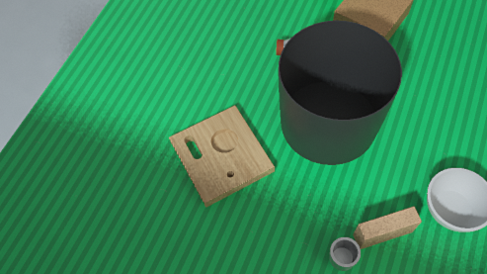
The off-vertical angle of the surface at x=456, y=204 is 90°.
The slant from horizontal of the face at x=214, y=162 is 0°.
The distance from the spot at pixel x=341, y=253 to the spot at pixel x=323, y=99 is 28.7 cm.
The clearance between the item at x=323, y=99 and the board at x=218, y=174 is 4.6 cm.
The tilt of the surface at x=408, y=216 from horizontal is 0°.
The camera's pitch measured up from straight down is 29°.
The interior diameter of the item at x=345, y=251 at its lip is 3.7 cm.
